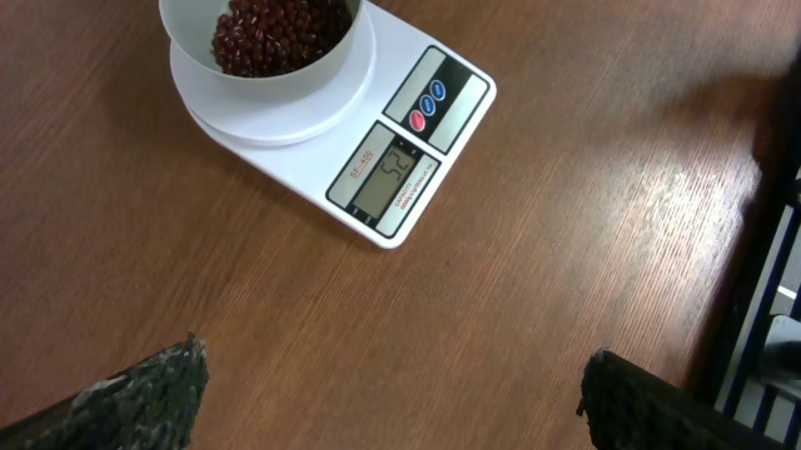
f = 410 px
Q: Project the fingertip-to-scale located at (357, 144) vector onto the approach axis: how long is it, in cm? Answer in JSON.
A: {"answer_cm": 21.1}
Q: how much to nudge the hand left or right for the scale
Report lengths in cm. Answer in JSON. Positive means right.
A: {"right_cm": -3.1}
